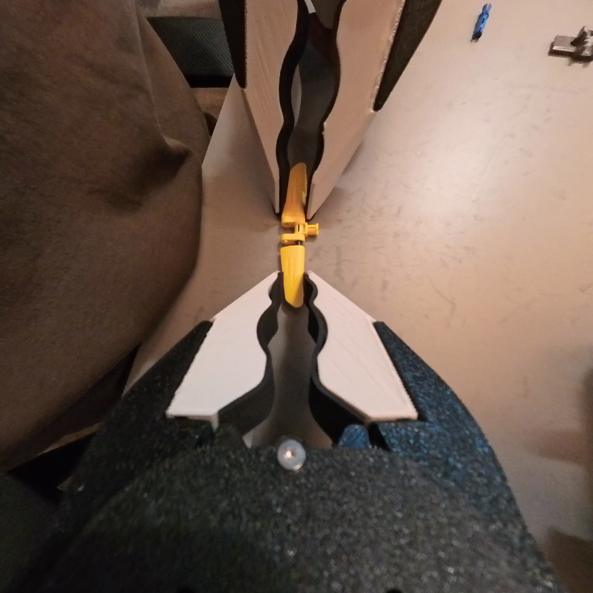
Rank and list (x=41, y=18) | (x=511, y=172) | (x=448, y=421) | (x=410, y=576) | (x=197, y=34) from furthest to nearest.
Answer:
(x=197, y=34) → (x=511, y=172) → (x=41, y=18) → (x=448, y=421) → (x=410, y=576)

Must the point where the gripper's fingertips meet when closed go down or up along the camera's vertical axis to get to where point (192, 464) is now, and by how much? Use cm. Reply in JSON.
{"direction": "down", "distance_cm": 4.8}

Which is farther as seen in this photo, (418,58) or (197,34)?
(197,34)

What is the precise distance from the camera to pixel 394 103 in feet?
0.57

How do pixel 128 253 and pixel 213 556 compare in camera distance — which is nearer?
pixel 213 556

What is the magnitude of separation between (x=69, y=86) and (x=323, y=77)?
158mm

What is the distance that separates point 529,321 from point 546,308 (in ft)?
0.04

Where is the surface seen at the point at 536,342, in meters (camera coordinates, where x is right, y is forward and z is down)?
(0.127, 0.132, 0.025)

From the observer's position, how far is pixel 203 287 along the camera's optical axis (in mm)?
164

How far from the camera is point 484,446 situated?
5.8 cm

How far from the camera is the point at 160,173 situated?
15.2 cm

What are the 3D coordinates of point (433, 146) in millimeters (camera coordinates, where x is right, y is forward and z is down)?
(90, 163, -98)

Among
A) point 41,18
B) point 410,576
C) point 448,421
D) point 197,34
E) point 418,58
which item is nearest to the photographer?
point 410,576

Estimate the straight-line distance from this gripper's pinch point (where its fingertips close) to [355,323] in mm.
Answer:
67

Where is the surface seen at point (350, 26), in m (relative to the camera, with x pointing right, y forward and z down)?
(0.022, 0.104, -0.113)

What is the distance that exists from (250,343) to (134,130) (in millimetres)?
135

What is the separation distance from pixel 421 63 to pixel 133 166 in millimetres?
205

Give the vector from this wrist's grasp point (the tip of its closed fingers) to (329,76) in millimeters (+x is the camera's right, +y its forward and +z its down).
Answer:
(24, 32, -149)

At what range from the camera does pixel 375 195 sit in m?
0.16

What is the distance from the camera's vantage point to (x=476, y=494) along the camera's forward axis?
5.0 cm

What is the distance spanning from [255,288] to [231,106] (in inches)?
6.45

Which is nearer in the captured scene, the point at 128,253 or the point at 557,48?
the point at 128,253

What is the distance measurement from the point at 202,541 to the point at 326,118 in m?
0.15

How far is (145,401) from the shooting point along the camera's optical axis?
0.218 feet

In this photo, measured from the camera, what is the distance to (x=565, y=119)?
15.4 cm

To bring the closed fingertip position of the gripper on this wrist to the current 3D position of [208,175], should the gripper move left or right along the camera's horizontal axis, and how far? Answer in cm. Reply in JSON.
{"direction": "left", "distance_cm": 6.4}

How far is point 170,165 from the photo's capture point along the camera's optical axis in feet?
0.52
